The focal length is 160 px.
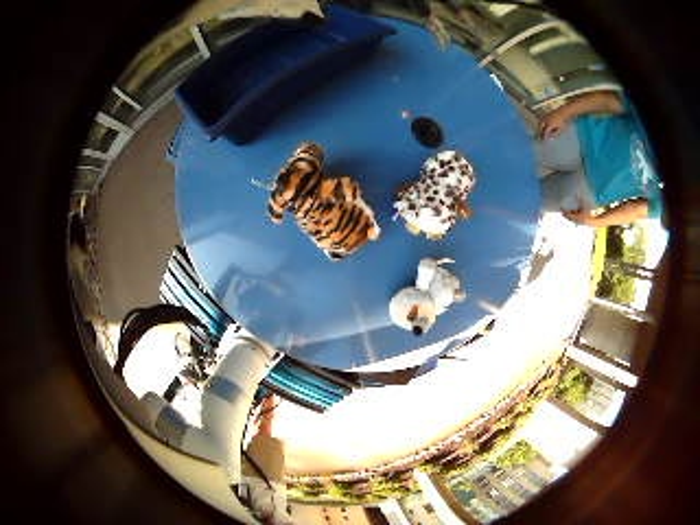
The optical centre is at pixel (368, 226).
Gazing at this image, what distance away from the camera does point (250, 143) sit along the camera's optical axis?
0.745 ft

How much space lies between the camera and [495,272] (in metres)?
0.369

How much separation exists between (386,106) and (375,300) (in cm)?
38.5

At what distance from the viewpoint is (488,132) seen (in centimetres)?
32.1

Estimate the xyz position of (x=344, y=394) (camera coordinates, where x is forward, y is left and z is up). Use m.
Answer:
(0.364, 0.057, -0.432)

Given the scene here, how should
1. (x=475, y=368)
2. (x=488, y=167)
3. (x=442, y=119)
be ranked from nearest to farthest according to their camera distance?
(x=442, y=119)
(x=488, y=167)
(x=475, y=368)

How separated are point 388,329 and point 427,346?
0.130m

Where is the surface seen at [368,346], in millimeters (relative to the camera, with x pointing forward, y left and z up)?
(313, -9, -214)

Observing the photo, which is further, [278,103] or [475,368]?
[475,368]

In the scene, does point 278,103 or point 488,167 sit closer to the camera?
point 278,103

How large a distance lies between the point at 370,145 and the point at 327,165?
8.8cm

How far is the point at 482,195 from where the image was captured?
332 millimetres

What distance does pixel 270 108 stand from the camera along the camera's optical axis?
0.195m

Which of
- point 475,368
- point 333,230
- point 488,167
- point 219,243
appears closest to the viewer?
point 333,230

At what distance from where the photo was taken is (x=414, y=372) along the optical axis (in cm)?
69.1

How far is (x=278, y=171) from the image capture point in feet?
0.801

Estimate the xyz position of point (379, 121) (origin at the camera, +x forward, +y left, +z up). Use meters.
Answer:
(0.267, -0.029, 0.234)

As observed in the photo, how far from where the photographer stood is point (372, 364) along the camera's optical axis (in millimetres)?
321

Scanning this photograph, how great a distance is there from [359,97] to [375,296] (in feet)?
1.278

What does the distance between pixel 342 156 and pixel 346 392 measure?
0.581 m

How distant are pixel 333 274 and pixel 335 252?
4.5 centimetres

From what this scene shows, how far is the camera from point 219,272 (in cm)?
24.0

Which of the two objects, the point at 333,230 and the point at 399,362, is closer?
the point at 333,230
